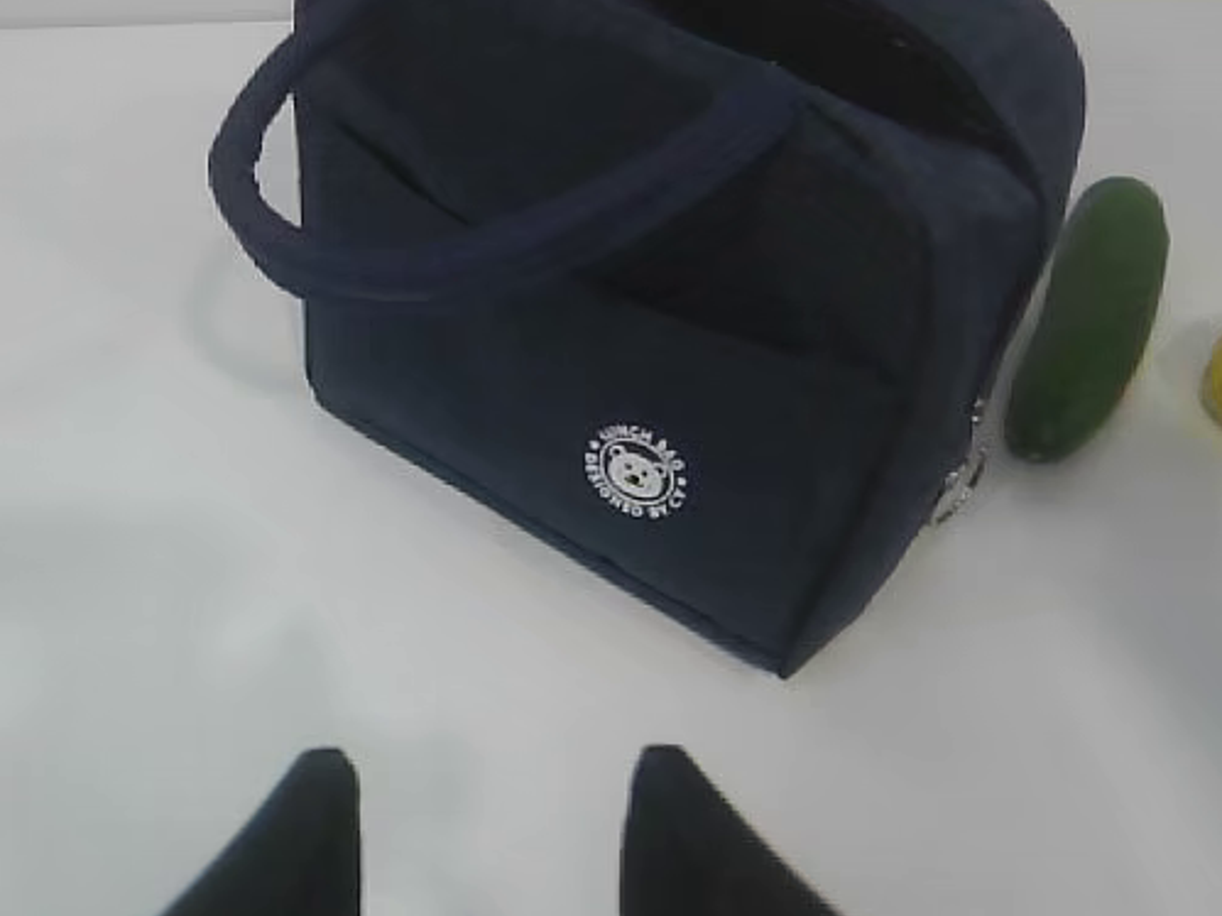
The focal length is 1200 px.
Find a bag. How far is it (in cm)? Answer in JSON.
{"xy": [713, 287], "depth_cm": 30.4}
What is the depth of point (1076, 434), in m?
0.422
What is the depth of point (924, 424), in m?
0.307
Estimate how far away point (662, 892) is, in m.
0.098
